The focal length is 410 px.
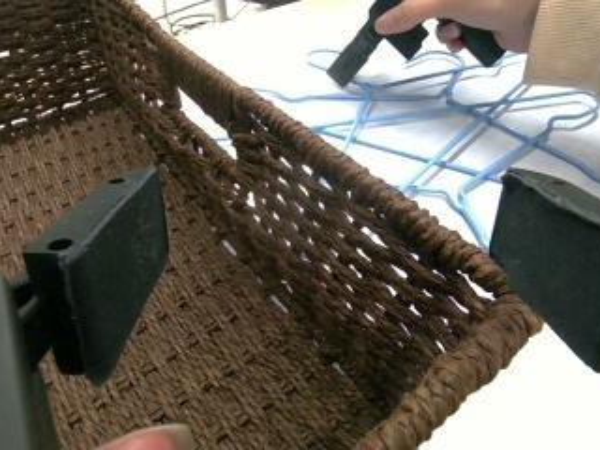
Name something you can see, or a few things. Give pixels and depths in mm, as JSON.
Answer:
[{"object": "brown woven basket", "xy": [430, 233], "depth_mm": 121}]

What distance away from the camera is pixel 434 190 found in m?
0.31

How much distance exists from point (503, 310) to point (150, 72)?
0.837ft

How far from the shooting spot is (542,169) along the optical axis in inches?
12.92

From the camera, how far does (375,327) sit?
161 mm

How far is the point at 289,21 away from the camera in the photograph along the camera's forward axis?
0.55m

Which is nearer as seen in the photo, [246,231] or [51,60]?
[246,231]

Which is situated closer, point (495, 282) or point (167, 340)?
point (495, 282)

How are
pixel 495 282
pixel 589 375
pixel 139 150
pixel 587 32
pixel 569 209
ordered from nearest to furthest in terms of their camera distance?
pixel 569 209 → pixel 495 282 → pixel 589 375 → pixel 587 32 → pixel 139 150

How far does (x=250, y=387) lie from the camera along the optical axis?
20.2cm

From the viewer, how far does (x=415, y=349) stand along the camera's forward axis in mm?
147

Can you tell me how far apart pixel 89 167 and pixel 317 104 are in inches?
8.20

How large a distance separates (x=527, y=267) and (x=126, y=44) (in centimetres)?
29.6

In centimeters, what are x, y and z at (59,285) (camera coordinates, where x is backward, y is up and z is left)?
(-6.6, -1.0, 3.9)

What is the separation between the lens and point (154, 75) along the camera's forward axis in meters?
0.26

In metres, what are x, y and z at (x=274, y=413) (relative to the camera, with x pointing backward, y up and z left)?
(-0.194, -0.090, 0.012)

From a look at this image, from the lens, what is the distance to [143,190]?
8.8 centimetres

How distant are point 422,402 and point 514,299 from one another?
3.3cm
